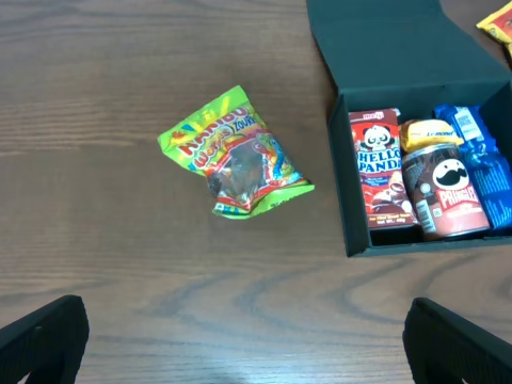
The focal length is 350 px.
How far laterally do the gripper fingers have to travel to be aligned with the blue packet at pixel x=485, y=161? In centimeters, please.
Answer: Right 27.9 centimeters.
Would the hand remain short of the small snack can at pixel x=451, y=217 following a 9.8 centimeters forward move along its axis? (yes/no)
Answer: Yes.
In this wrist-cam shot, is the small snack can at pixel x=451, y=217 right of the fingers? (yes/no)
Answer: Yes.
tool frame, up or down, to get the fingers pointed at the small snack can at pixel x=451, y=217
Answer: Down.
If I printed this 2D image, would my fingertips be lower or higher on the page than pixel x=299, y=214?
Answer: Lower.
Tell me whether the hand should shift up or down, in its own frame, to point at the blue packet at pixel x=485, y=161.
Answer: Down.
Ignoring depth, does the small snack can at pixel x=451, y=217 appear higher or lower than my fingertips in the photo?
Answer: Higher.
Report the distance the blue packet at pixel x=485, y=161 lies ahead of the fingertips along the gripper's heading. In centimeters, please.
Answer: ~29.9 centimeters.
